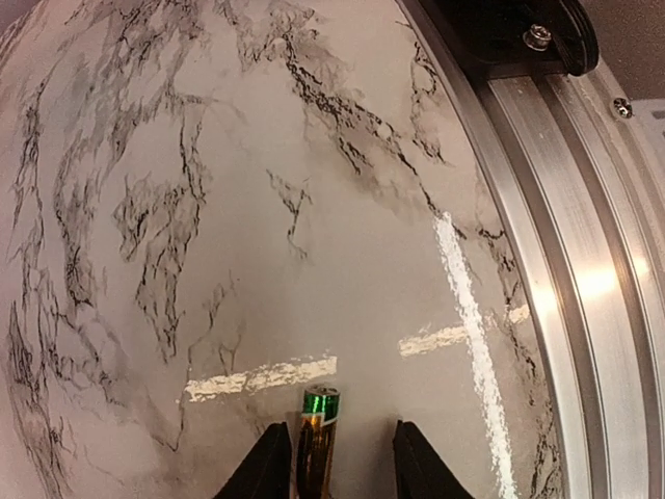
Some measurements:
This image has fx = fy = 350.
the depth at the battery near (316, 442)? The battery near (316, 442) sits about 9.0 cm away.
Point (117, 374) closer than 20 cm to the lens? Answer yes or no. Yes
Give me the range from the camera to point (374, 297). Approximately 10.5 cm.
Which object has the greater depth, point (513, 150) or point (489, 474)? Point (513, 150) lies farther out.
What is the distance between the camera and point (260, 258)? The depth is 11.0 cm.
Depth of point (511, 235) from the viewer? About 10.5 cm.
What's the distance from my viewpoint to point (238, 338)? About 10.6 cm.
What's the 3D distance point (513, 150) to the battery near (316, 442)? Roughly 11.5 cm in a straight line.
